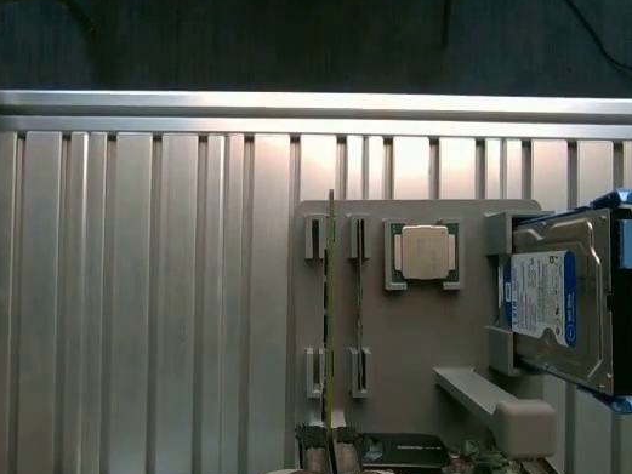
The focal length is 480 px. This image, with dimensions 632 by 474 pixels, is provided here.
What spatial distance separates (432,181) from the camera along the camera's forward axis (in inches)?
16.43

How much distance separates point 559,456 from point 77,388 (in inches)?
16.40

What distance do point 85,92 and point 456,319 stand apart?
0.37m

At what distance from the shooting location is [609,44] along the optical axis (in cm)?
133.9

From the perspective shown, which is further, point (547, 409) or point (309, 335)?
point (309, 335)

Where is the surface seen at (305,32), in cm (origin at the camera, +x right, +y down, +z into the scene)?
(-3.0, -54.4, 129.6)

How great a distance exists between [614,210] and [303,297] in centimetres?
23.0

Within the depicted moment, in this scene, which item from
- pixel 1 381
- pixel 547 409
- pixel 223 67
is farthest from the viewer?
pixel 223 67

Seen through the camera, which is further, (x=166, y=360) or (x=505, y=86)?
(x=505, y=86)

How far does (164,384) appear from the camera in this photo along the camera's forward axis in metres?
0.40

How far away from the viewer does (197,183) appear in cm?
41.0

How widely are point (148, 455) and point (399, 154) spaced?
1.098 feet

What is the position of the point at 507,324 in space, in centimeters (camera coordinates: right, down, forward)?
(15.2, 6.9, 37.8)

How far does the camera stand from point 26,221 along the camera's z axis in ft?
1.33

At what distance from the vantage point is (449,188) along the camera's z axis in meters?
0.41

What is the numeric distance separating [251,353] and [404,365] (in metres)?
0.13

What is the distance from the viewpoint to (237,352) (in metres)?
0.40

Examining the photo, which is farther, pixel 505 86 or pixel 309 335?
pixel 505 86

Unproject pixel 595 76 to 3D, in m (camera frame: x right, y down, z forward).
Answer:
(0.757, -0.434, 1.329)

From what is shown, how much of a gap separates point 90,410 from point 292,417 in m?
0.17

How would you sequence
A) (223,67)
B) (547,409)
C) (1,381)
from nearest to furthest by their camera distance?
(547,409), (1,381), (223,67)

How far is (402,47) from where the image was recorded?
130.6cm

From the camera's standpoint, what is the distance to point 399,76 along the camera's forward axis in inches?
51.11
